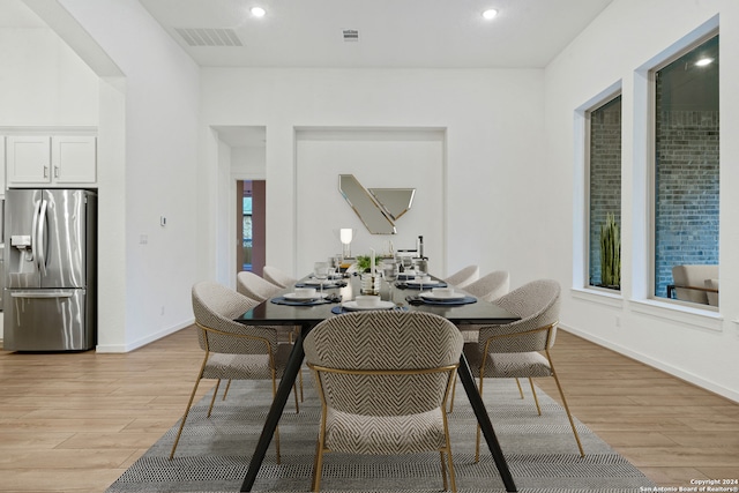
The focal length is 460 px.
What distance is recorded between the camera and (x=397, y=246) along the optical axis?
20.8 ft

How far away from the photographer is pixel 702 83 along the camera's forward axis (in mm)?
3498

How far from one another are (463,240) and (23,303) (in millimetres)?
4753

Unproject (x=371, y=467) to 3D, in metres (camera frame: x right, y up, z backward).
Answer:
(0.01, -0.96, -2.02)

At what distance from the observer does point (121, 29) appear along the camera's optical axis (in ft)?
13.6

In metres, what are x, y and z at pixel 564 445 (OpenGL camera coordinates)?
(0.94, -0.96, -2.23)

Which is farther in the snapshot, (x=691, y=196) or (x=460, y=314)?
(x=691, y=196)

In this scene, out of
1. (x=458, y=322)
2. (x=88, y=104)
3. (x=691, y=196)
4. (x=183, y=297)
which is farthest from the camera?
(x=183, y=297)

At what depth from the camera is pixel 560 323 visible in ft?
18.0

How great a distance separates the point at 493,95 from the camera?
6.02m

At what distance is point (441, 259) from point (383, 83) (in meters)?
2.42

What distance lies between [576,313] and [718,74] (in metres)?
2.70

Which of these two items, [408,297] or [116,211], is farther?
[116,211]

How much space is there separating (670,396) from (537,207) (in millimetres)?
3398

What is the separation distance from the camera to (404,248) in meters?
6.33

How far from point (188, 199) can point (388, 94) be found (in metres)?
2.84

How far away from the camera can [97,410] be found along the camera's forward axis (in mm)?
2727

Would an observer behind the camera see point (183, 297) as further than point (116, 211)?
Yes

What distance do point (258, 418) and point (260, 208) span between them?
24.4 feet

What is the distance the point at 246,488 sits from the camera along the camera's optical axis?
68.6 inches

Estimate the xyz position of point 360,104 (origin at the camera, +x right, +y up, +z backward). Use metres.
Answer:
(-0.11, 1.83, -5.97)

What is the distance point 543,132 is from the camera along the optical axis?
6031 mm

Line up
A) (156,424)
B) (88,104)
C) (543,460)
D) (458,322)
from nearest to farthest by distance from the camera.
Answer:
1. (458,322)
2. (543,460)
3. (156,424)
4. (88,104)
